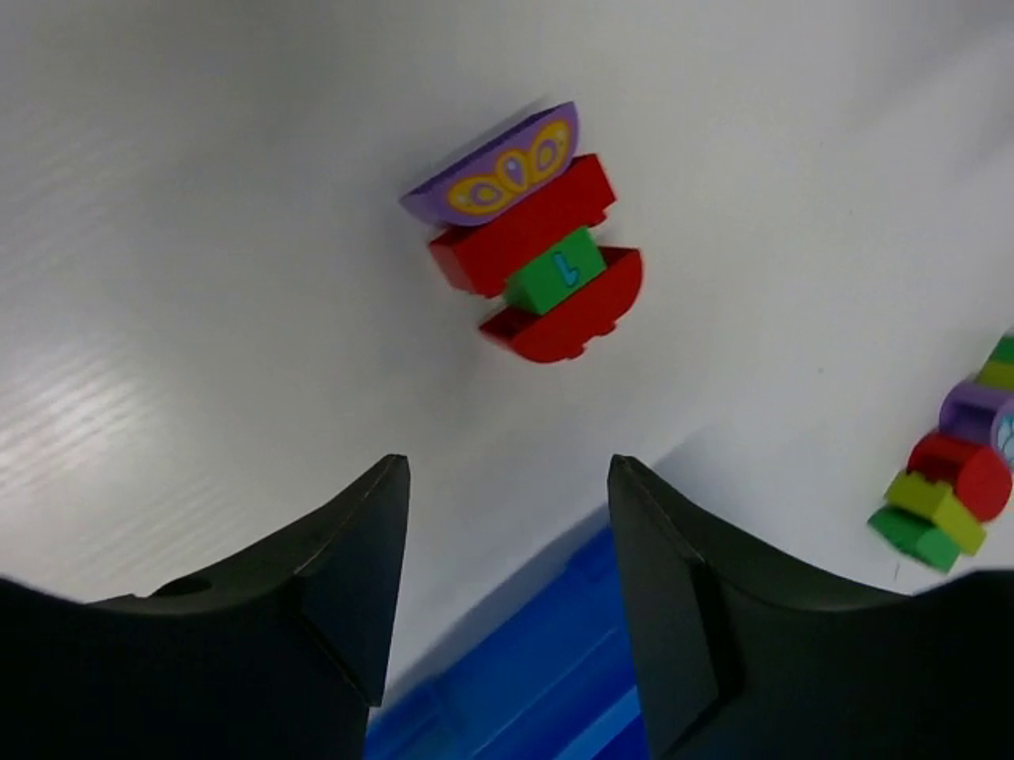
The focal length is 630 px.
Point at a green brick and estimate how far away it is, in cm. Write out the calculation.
Pixel: (550, 277)
Opposite edges: (513, 304), (596, 246)
Size in pixels = sqrt((596 - 513)^2 + (304 - 246)^2) = 101 px
Actual size: about 3.8 cm
Distance = focal length * actual size / size in pixels = 630 * 3.8 / 101 = 23.7 cm
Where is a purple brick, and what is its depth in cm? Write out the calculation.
Pixel: (498, 174)
Opposite edges: (482, 145), (518, 202)
Size in pixels = sqrt((518 - 482)^2 + (202 - 145)^2) = 67 px
Actual size: about 2.3 cm
Distance = focal length * actual size / size in pixels = 630 * 2.3 / 67 = 21.6 cm
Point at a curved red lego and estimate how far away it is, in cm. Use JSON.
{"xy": [547, 339], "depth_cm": 23.0}
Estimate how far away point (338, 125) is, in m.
0.212
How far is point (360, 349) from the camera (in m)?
0.233
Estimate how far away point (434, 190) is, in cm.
20.1
